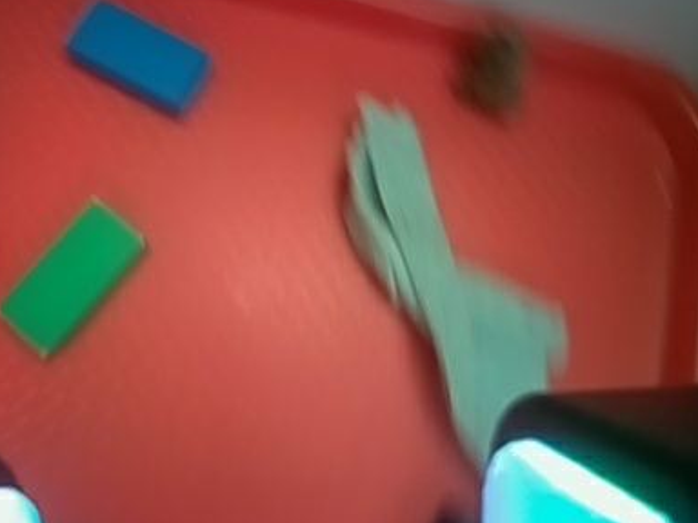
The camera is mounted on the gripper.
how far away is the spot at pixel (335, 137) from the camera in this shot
11.4 in.
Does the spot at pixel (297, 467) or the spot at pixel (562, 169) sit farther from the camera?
The spot at pixel (562, 169).
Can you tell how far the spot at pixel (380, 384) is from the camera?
11.0 in.
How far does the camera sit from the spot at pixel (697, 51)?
12.2 in.
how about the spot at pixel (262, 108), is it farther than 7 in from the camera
Yes.
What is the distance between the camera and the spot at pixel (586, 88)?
12.4 in.
